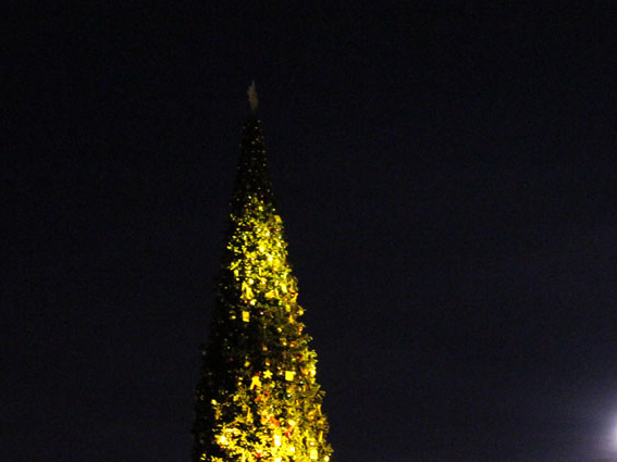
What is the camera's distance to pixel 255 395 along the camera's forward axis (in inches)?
530

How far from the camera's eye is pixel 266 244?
14.6 m

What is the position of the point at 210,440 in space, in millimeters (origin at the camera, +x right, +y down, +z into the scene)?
(-1377, 2950, 13341)

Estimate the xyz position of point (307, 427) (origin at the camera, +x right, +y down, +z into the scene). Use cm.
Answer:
(-2, 283, 1364)

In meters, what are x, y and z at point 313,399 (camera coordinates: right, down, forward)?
(0.08, 2.47, 13.94)

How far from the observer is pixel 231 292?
46.4 ft

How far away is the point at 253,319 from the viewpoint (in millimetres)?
13944

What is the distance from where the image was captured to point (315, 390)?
13999 mm

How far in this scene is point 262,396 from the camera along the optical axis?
44.2 ft

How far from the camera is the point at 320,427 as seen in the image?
13.9 metres

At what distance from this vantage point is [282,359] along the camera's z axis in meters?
13.8

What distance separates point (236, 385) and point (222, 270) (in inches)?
73.1

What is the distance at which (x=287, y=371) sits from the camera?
13.8m
